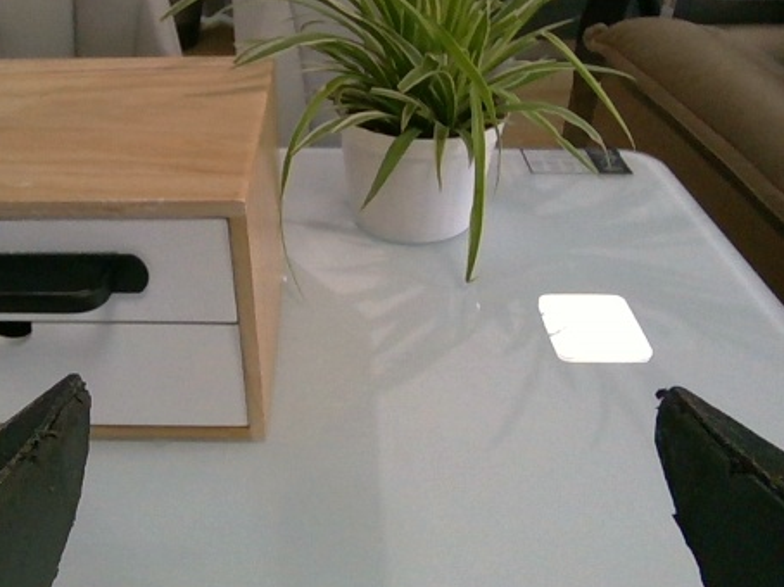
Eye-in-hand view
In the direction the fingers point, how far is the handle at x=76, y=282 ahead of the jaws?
It's 10.6 inches.

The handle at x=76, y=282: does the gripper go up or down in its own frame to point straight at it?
Move down.

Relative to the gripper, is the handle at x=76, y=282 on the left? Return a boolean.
True

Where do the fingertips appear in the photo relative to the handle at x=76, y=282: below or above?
The fingertips appear below the handle at x=76, y=282 in the photo.

